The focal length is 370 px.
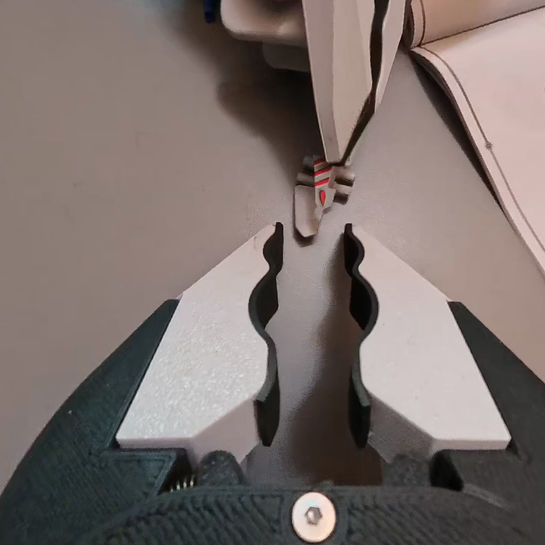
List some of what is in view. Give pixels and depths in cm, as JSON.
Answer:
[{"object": "grey table", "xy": [64, 153], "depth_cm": 17.0}]

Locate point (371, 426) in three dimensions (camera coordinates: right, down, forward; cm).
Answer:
(2.0, 3.0, 7.2)

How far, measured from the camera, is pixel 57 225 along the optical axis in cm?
16.2

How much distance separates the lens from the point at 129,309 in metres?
0.152

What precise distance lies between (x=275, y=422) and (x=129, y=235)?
0.109 meters

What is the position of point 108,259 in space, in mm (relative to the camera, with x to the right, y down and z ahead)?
(-64, -6, 158)

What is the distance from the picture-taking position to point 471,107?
0.508 feet

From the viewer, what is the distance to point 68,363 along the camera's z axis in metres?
0.149

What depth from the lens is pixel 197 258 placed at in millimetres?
156

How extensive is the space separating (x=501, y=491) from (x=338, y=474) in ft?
0.292

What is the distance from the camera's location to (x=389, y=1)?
5.00 inches

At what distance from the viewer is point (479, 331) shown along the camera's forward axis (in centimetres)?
8.0

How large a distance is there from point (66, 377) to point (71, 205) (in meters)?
0.069

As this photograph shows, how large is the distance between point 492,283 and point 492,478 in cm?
11.0

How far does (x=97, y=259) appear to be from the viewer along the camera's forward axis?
158 mm
